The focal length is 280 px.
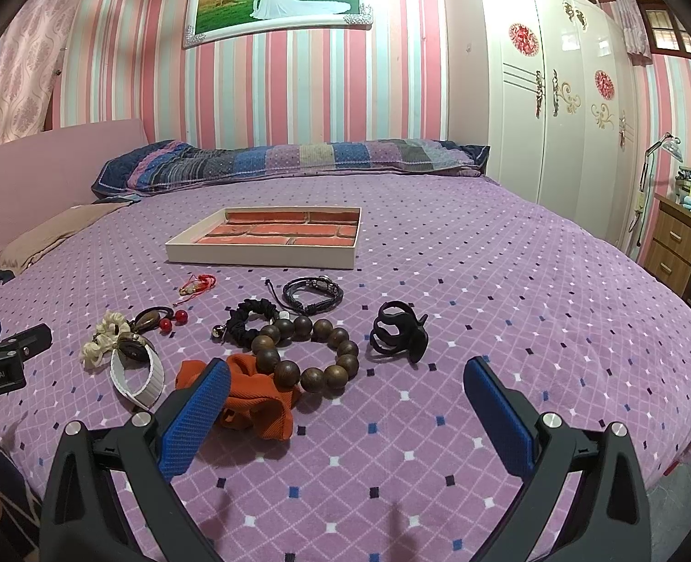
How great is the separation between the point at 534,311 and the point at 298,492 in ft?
1.032

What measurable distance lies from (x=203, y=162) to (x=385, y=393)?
144.8cm

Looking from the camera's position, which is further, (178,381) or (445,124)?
(445,124)

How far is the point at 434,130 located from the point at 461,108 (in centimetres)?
30.1

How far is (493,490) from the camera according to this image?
13.4 centimetres

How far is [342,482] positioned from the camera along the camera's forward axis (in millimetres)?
154

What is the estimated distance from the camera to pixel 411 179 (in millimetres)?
1125

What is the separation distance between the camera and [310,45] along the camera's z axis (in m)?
1.402

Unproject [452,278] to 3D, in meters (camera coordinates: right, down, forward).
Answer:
(0.146, -0.004, 0.367)

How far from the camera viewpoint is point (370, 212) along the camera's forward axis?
66.8 centimetres

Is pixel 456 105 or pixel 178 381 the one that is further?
pixel 456 105

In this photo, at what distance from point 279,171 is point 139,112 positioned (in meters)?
1.569

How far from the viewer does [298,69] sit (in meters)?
1.493

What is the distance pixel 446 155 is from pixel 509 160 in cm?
36.4

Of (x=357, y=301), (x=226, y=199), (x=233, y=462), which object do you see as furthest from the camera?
(x=226, y=199)

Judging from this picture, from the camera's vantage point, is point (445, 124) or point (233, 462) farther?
point (445, 124)

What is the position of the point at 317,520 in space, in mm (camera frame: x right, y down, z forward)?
(-17, 151, 131)

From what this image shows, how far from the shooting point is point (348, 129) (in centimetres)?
172.2

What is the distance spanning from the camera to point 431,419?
0.191 meters

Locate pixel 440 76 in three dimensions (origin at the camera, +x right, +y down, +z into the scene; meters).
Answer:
(0.674, -1.439, 1.525)

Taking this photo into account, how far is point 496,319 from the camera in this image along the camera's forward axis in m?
0.278

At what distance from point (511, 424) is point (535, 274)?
401 millimetres

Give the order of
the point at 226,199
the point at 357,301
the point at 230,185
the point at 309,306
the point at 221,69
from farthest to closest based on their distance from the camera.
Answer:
the point at 221,69
the point at 230,185
the point at 226,199
the point at 357,301
the point at 309,306
